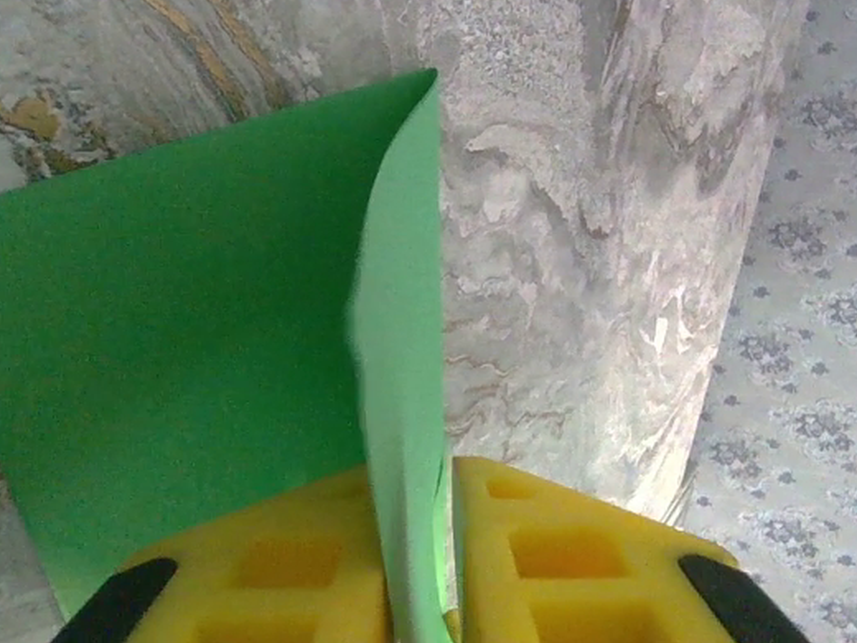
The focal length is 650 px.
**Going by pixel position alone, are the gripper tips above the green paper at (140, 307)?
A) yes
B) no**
B

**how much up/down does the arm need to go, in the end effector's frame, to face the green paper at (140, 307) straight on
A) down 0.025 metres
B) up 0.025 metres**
B

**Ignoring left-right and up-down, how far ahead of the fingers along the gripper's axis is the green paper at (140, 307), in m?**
0.009 metres.

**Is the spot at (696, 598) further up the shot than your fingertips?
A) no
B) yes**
A

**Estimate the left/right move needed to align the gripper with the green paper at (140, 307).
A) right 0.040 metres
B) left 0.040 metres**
B

